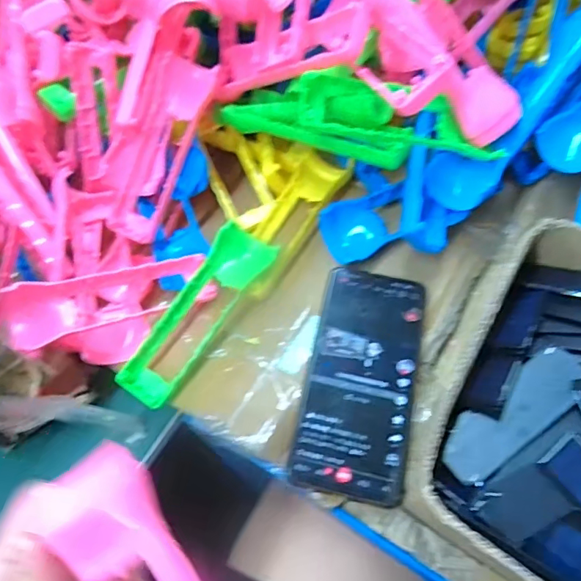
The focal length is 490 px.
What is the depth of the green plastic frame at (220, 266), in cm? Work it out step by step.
Opposite edges: (253, 236), (134, 397)
Physical size across the view ≈ 15.7 cm
Apparent size = √((253 - 134)² + (397 - 236)²) = 200 px
Depth = focal length × physical size / apparent size = 490 × 15.7 / 200 = 38.5 cm
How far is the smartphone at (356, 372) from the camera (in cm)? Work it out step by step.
Opposite edges: (389, 277), (341, 495)
Physical size across the view ≈ 16.0 cm
Apparent size = √((389 - 341)² + (495 - 277)²) = 223 px
Depth = focal length × physical size / apparent size = 490 × 16.0 / 223 = 35.2 cm
